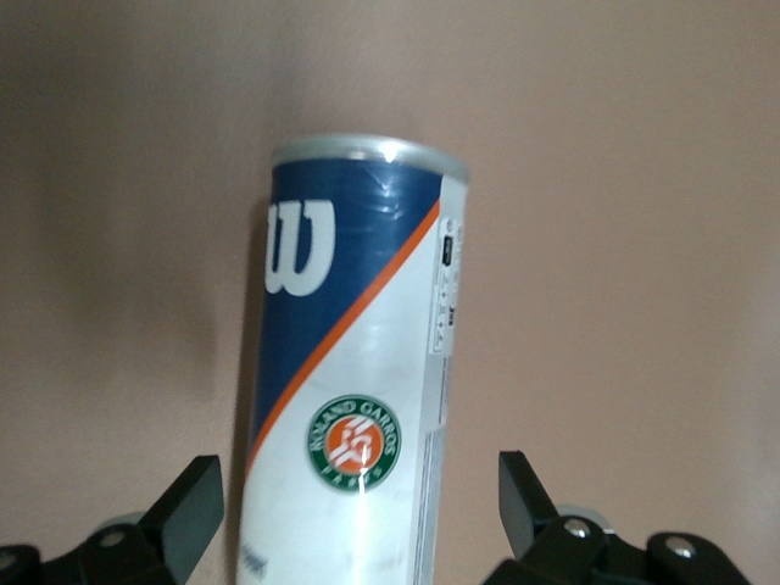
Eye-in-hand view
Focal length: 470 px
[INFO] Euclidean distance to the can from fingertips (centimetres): 4.7
